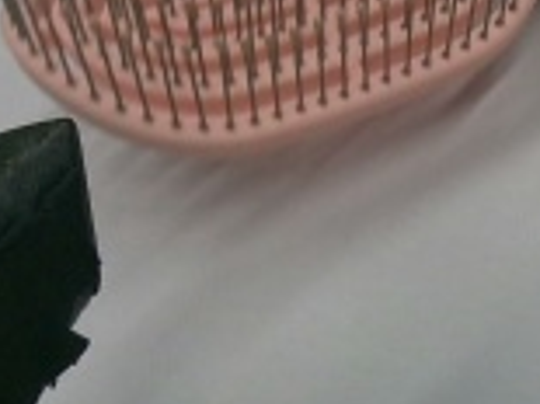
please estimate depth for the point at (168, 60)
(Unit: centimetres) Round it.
16 centimetres.
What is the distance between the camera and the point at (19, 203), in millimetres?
83 millimetres.
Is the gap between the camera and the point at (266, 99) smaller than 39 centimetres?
Yes.
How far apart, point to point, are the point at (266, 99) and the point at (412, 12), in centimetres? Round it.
4 centimetres.
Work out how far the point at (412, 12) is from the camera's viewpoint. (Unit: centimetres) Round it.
16 centimetres.
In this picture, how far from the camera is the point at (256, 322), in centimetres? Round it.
15 centimetres.
